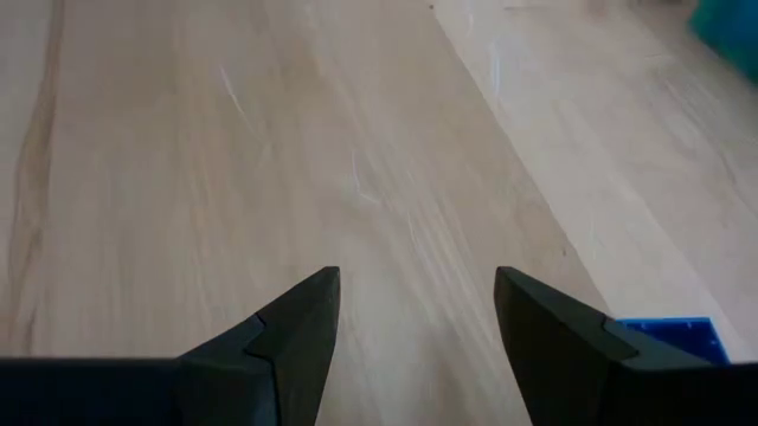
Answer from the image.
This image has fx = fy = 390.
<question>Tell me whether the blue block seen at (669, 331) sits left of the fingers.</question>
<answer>No</answer>
